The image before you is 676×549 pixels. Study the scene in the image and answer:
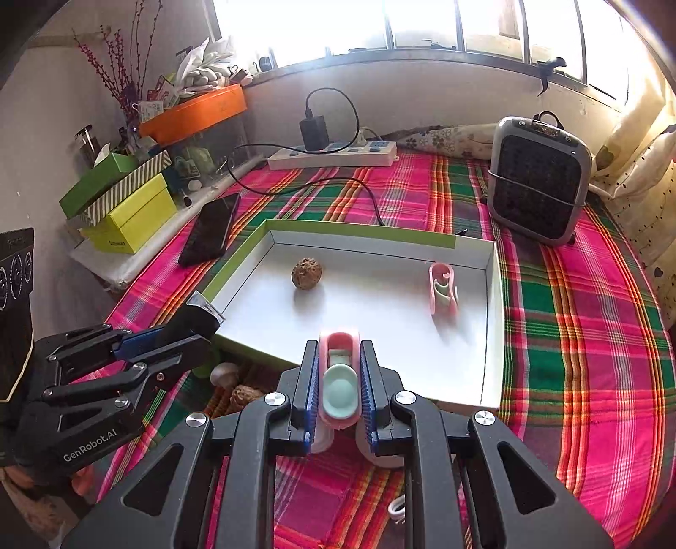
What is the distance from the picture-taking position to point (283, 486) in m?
0.129

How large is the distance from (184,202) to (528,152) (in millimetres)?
597

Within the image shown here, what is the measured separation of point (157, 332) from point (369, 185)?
338 millimetres

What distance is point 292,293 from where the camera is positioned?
24.2 cm

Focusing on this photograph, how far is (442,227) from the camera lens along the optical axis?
0.276 meters

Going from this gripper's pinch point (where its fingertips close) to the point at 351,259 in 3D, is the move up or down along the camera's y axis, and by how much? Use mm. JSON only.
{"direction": "up", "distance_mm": 60}

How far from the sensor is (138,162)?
434 millimetres

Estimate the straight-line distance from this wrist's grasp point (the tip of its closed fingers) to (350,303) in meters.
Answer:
0.096

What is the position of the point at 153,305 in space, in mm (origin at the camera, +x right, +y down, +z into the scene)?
(-233, 28, 273)

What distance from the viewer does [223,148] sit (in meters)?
0.520

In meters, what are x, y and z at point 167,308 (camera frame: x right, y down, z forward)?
(-0.201, 0.030, 0.264)

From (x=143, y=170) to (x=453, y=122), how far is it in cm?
62.1

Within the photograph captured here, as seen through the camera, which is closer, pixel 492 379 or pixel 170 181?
pixel 492 379

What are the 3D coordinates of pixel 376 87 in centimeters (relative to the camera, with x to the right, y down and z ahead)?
(8.2, -40.0, 41.5)

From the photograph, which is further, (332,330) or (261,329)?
(261,329)

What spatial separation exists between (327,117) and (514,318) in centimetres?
54.3

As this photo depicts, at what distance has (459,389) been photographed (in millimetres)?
154

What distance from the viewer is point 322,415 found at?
0.098 m

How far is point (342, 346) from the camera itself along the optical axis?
0.114 m

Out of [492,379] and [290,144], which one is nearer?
[492,379]

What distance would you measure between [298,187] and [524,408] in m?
0.413

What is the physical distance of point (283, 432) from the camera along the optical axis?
0.067m

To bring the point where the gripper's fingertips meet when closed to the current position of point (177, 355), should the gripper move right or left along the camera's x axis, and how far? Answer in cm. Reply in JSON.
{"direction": "left", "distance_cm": 9.0}

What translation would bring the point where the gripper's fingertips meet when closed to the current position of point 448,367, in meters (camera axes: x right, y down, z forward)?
(0.080, 0.024, 0.038)

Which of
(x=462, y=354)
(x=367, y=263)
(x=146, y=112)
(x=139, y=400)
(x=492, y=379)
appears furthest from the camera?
(x=146, y=112)

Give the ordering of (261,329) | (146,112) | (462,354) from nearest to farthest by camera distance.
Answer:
(462,354), (261,329), (146,112)

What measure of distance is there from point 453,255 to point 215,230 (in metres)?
0.309
